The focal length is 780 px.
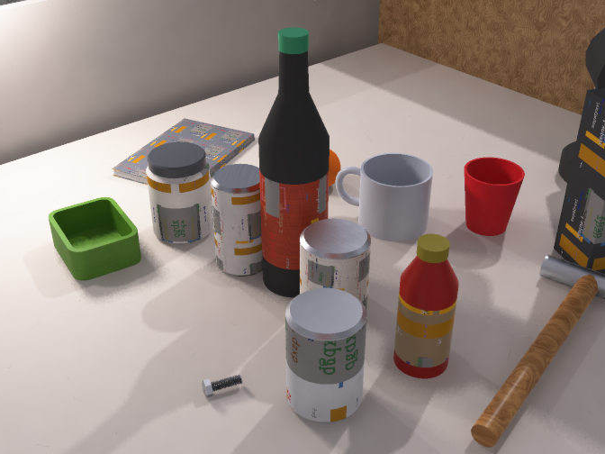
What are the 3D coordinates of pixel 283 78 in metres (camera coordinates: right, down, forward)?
(-0.020, -0.149, 0.785)

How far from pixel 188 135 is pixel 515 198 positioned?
1.708ft

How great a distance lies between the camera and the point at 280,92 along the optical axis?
0.796 meters

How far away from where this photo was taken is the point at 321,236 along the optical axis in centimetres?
81.0

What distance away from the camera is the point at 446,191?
1107 millimetres

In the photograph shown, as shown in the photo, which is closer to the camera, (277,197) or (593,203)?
(277,197)

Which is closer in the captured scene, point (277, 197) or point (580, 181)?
point (277, 197)

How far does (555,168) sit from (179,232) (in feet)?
1.862

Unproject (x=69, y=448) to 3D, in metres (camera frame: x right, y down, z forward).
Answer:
(-0.214, 0.203, 0.713)

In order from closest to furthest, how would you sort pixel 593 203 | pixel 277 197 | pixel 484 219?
pixel 277 197
pixel 593 203
pixel 484 219

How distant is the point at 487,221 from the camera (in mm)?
995

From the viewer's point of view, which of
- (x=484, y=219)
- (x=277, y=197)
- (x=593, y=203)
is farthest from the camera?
(x=484, y=219)

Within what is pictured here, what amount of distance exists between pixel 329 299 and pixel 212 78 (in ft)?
2.559

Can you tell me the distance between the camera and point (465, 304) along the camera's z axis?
2.929 ft

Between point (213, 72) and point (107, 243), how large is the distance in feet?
1.857

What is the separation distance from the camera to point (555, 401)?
76.6 cm

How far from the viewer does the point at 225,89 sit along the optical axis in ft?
4.695

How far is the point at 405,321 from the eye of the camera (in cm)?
76.5

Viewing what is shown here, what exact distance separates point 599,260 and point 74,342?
604 mm

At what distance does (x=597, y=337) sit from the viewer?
84.5 centimetres

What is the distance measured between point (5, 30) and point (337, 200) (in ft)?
1.766

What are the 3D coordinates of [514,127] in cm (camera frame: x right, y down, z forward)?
(34.5, -16.2, 128.0)

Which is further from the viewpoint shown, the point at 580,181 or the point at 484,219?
the point at 484,219
